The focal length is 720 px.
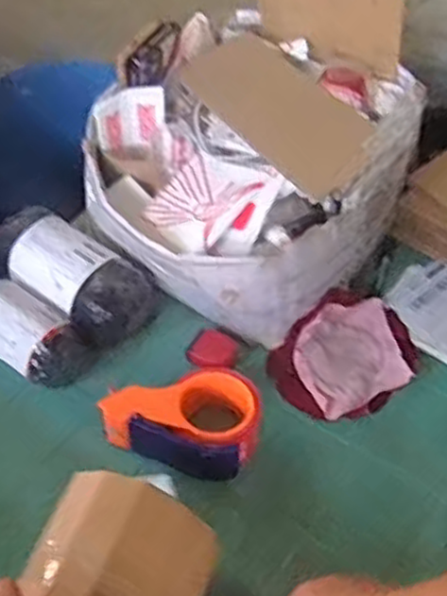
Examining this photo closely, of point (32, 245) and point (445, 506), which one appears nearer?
point (445, 506)

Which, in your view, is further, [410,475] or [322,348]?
[322,348]

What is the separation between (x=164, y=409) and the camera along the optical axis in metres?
0.71

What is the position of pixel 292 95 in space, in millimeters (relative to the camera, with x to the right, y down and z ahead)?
(78, -230, 876)

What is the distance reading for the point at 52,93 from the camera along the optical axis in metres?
1.71

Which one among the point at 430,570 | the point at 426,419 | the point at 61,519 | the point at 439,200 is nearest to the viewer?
the point at 61,519

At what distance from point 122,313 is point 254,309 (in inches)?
5.70

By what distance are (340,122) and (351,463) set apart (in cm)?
38.6

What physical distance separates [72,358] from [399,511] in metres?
0.37

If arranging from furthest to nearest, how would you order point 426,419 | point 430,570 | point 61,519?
point 426,419, point 430,570, point 61,519

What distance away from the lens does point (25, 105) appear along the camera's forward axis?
1.71 metres

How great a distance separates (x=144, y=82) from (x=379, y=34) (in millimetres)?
276

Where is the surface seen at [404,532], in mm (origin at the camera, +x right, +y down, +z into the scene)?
(175, 228, 692)

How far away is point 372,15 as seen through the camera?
87.3cm

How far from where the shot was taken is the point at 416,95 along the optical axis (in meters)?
0.87

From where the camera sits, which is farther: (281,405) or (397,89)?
(397,89)

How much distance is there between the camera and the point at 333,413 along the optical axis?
2.532 ft

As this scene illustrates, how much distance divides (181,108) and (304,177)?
17.0cm

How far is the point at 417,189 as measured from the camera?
0.86 m

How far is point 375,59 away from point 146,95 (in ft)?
0.93

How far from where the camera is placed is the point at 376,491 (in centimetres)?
71.4

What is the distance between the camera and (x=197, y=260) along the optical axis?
2.409 feet

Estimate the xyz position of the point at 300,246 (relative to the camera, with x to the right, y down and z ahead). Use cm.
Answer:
(7.5, -4.9, 73.5)
